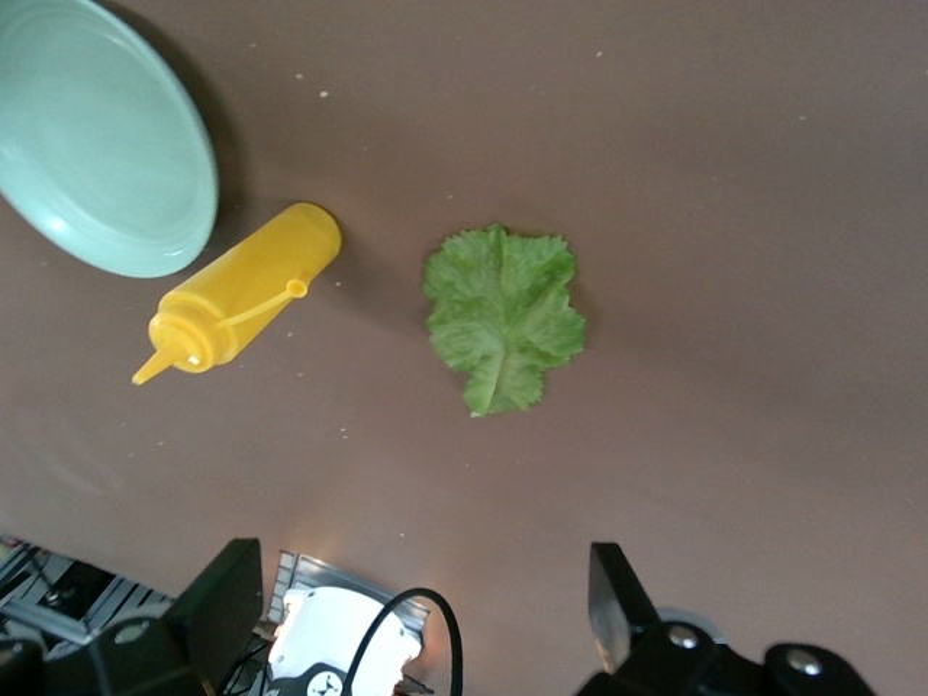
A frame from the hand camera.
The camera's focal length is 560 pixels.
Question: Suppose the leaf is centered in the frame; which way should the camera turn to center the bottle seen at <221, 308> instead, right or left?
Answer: Left.

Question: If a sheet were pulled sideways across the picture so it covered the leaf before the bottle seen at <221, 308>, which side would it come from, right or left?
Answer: Right.

